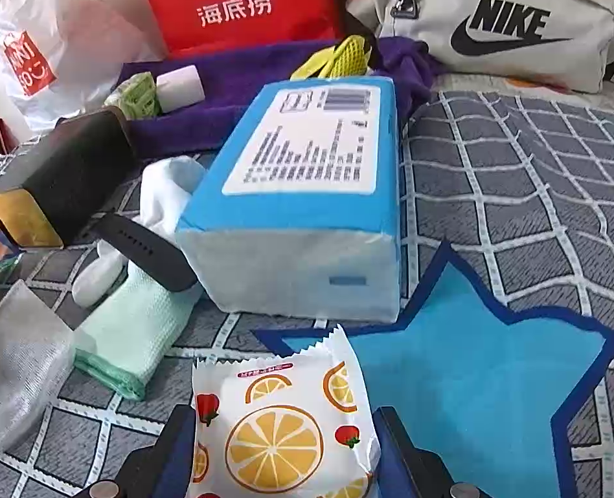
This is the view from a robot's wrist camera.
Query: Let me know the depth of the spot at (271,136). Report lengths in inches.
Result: The depth is 7.8 in.
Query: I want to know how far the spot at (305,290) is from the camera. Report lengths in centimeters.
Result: Maybe 16.7 cm.
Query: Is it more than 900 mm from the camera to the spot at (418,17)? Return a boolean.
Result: false
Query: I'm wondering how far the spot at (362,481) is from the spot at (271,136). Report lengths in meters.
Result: ~0.162 m
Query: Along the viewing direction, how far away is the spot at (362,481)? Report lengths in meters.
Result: I'd say 0.094 m.
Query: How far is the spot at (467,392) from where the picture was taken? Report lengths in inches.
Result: Approximately 5.4 in.
